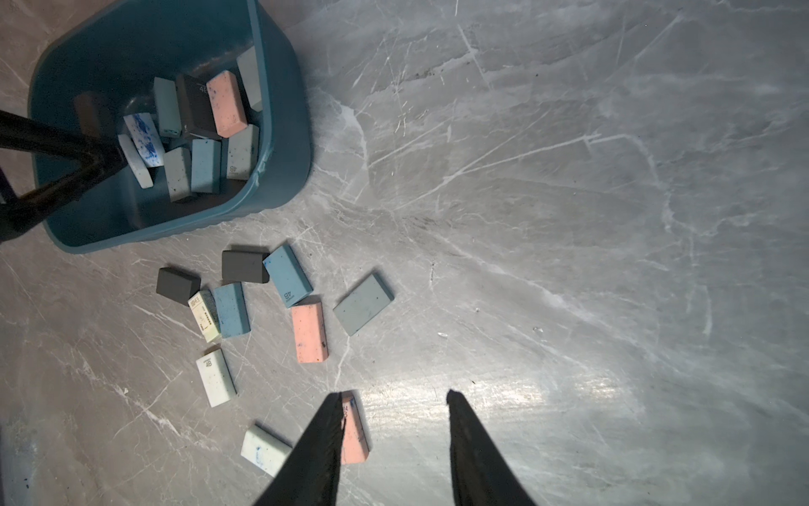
Input: Scanning the camera image from right to left, does the white eraser located at x=212, y=366 show up later than the gripper?
Output: yes
Input: Suppose the arm on whichever side of the frame is closer handles the teal storage box located at x=147, y=39. Is that the left-side arm?
Output: yes
Input: Cropping away the upper part of the picture bit by bit, which of the white eraser located at x=212, y=366 or the pink rectangular rubber eraser located at x=223, y=87 is the last to remain?
Output: the white eraser
Input: A scan reads the image's pixels row by row starting from the bottom. Which does it reach first, the pink rectangular rubber eraser located at x=223, y=87 or the white eraser located at x=212, y=366?
Output: the white eraser
Input: Which direction, left or right, do you sweep the white eraser located at x=212, y=366 to get it farther from the gripper, as the camera sees it?
Output: left
Input: From the middle of the image, which direction, right or left, should a sideways sweep go so that it reaches the border having never met the teal storage box located at x=147, y=39?
Output: right
